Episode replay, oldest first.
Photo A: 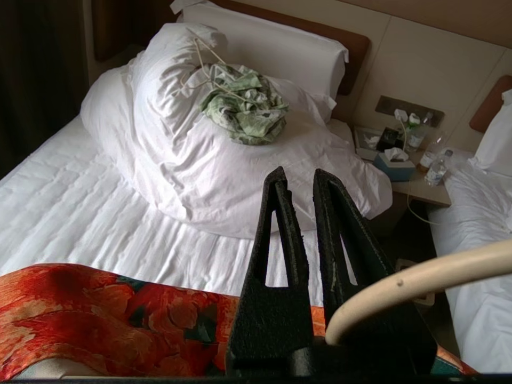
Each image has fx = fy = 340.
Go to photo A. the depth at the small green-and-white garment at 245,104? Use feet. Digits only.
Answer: 3.4
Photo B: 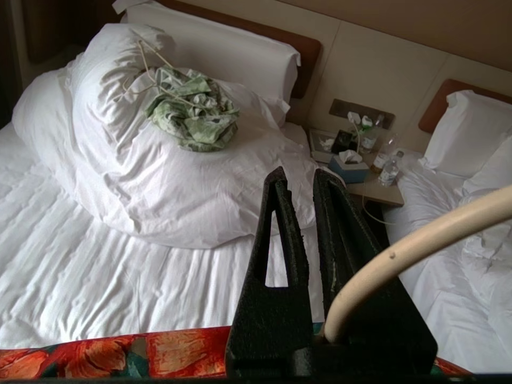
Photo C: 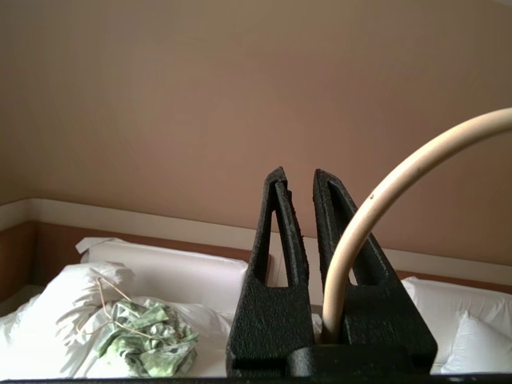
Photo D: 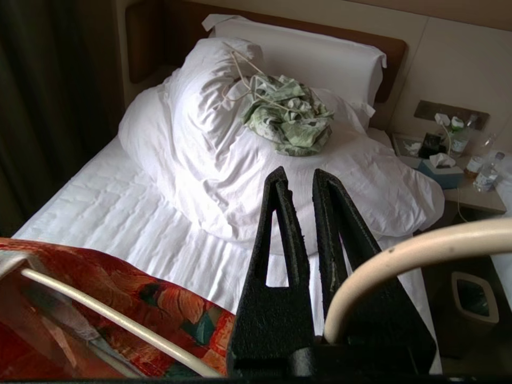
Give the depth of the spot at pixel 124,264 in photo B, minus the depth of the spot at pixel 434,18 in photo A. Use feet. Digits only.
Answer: -1.5
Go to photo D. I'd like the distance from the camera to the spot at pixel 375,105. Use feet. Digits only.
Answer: 5.4
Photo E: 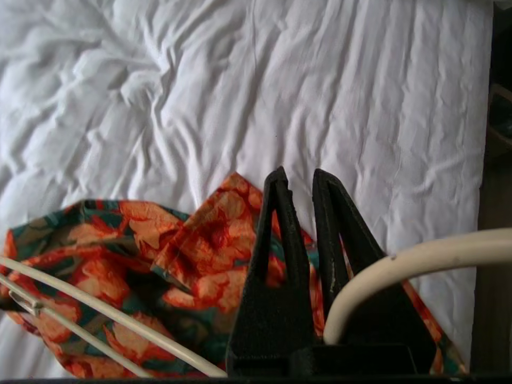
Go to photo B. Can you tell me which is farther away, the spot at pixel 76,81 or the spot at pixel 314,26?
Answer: spot at pixel 314,26
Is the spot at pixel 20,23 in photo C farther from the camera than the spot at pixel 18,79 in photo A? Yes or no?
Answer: No.
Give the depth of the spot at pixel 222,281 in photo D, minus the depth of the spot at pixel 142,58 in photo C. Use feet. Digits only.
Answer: -1.9
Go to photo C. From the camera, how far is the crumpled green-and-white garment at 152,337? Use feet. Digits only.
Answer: 3.2
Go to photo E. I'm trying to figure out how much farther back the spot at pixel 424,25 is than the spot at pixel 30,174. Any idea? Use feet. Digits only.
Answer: 0.8
